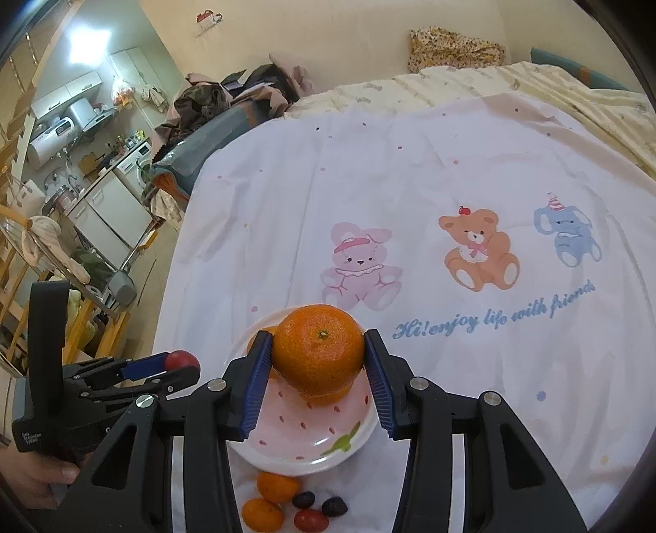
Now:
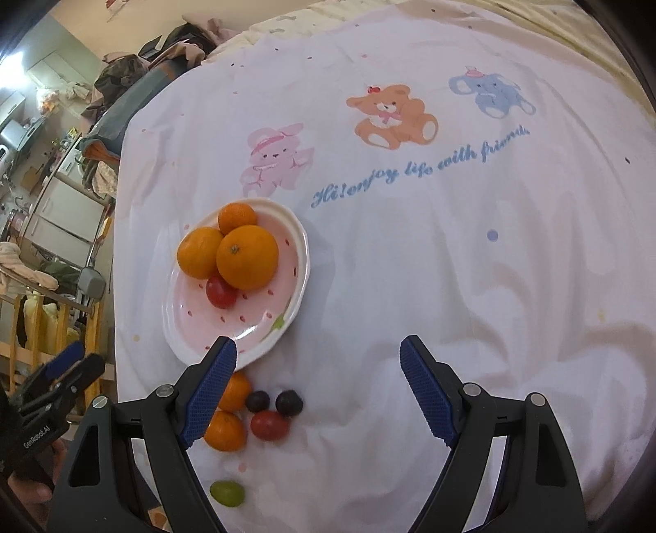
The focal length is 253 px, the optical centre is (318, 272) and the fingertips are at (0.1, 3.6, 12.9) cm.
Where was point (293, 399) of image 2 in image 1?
[340, 506]
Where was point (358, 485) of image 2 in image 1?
out of view
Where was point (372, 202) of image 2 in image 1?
[452, 348]
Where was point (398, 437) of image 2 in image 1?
out of view
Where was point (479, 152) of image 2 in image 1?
[549, 306]
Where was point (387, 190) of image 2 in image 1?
[466, 339]
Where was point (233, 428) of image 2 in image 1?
[275, 517]
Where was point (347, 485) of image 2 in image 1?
out of view
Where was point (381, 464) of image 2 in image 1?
out of view
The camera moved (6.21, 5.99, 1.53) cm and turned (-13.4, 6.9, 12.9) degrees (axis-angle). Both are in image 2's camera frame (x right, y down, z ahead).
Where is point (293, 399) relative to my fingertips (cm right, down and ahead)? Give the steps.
Match in image 1: (340, 506)
Lens distortion: too large to triangulate
Depth ≈ 19.1 cm
Right of the camera ≈ -2.0 cm
Down from the camera ≈ 10.5 cm
Offset = (right, down, depth) - fingertips = (-2.0, 10.5, 19.1) - (0.1, 3.6, 12.9) = (-2.1, 6.9, 6.2) cm
Between the fingers? no
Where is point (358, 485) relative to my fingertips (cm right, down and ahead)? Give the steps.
Match in image 1: out of view, so can't triangulate
Depth ≈ 13.8 cm
Right of the camera ≈ 3.0 cm
Down from the camera ≈ 16.0 cm
Offset = (right, down, depth) - fingertips = (3.0, 16.0, 13.8) - (0.1, 3.6, 12.9) = (2.9, 12.4, 0.9) cm
Between the fingers? no
